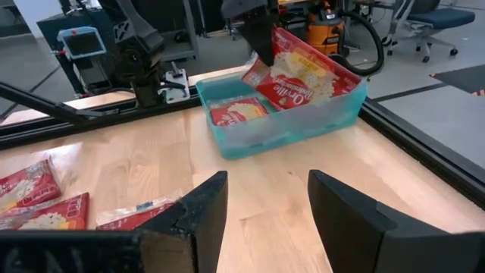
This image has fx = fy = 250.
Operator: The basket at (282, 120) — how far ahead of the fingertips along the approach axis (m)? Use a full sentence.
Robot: The gripper's remaining advance to be level with the basket at (282, 120) is 0.247 m.
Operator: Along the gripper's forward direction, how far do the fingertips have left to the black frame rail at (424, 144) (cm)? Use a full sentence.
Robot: Along where the gripper points, the separation between its tips and the black frame rail at (424, 144) is 20.8 cm.
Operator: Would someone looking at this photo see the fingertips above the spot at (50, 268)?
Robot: Yes.
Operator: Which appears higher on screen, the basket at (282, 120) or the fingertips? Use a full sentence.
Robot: In the picture, the basket at (282, 120) appears higher than the fingertips.
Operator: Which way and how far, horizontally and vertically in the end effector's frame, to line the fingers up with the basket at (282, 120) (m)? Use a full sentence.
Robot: To line the gripper up with the basket at (282, 120) in its own frame, it should move 0.045 m right and 0.047 m down.
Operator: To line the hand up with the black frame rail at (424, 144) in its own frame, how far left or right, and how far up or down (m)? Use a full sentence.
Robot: Aligning the claw with the black frame rail at (424, 144) in the gripper frame takes 0.233 m right and 0.068 m down.
